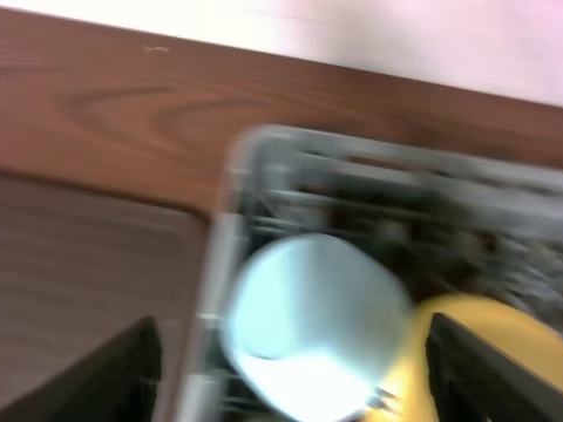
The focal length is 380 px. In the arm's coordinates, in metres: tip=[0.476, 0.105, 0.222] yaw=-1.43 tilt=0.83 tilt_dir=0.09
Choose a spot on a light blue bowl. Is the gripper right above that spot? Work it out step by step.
Light blue bowl: pixel (313, 322)
Spot straight below the gripper: (275, 359)
Offset right in the picture: about 0.021 m
Offset up in the picture: about 0.018 m
Picture right, in the arm's axes = (cos(yaw), sin(yaw)) = (cos(-1.43), sin(-1.43)) = (0.140, -0.990)
Picture up, in the arm's axes = (-sin(yaw), cos(yaw)) = (0.990, 0.140)
Move = offset right * picture right + offset up * picture up = 0.021 * (0.140, -0.990) + 0.018 * (0.990, 0.140) = (0.021, -0.018) m
New position = tip + move = (0.476, 0.105) + (0.021, -0.018) = (0.497, 0.087) m
Distance to move = sqrt(0.021^2 + (-0.018)^2) = 0.028 m
Lined up (within 0.02 m)? 0.028 >= 0.02, so no
